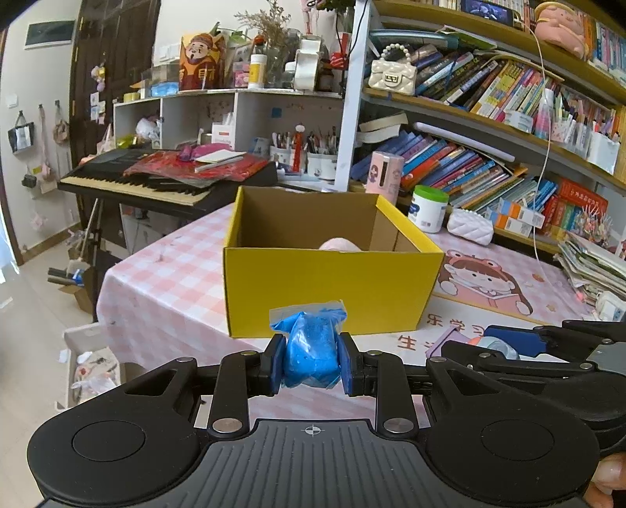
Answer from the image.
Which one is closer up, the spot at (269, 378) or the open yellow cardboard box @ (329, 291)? spot at (269, 378)
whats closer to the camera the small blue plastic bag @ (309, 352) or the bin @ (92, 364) small blue plastic bag
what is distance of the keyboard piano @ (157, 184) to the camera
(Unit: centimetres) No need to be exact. 71
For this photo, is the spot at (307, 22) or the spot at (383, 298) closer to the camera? spot at (383, 298)
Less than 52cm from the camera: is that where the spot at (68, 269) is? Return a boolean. false
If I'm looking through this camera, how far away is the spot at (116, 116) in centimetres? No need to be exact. 106
